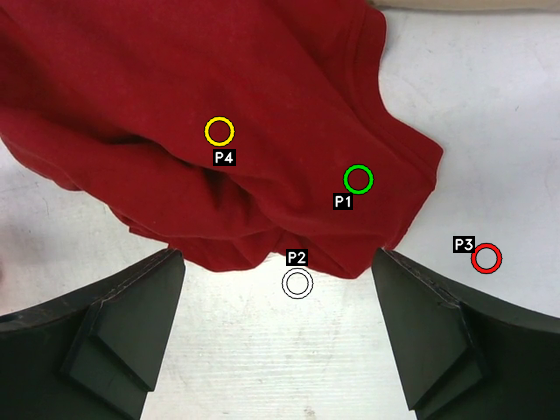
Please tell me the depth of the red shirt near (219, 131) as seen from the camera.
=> Around 207 millimeters.
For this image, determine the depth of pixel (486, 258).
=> Around 251 millimeters.
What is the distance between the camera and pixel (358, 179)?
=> Around 221 millimeters.
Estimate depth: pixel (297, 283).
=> Around 292 millimeters.
